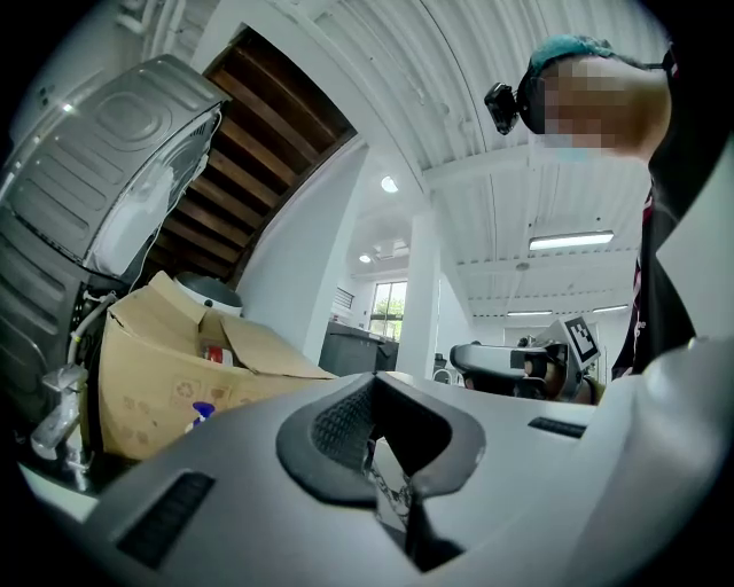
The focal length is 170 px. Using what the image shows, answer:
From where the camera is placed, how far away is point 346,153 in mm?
1455

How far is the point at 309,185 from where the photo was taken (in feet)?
5.535

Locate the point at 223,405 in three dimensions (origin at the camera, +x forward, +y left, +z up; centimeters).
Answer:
(24.3, 28.5, -22.5)

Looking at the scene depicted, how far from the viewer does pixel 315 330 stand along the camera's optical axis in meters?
0.716

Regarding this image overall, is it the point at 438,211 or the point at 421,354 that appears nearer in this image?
the point at 421,354

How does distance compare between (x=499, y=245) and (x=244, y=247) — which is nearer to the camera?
(x=244, y=247)

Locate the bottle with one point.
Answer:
(201, 413)

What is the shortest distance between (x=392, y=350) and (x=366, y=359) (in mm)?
454

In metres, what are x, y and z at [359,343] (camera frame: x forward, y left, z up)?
(1.067, 0.056, -0.334)

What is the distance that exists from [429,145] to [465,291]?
3361mm

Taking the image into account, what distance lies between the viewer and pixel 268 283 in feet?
3.780

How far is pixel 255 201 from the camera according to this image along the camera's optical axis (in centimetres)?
138.5

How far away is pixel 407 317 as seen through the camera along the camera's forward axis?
4.572 feet

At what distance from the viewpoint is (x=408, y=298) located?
1.458m

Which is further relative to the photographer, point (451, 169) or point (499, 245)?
point (499, 245)

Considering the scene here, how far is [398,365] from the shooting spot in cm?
127.3

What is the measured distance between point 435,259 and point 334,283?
103.1 centimetres

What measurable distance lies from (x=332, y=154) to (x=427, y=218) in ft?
3.580
